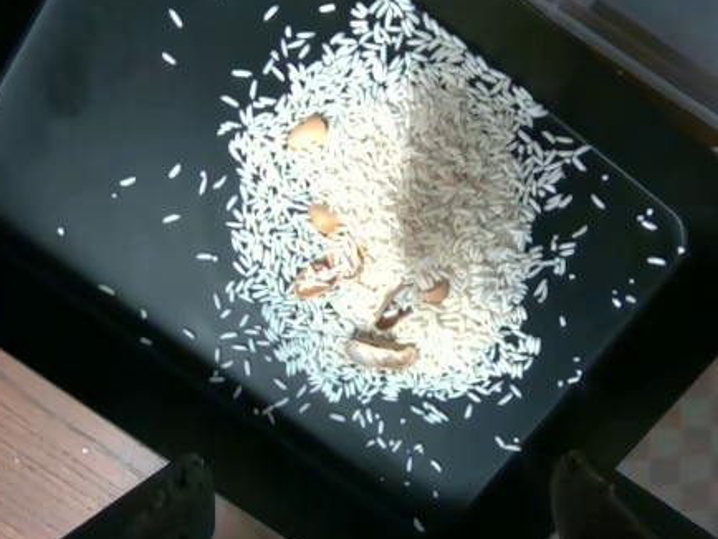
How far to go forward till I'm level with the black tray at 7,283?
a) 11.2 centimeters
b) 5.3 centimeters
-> a) 11.2 centimeters
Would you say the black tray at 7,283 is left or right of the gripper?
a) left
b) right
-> a) left
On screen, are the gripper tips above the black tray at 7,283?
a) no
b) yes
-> a) no
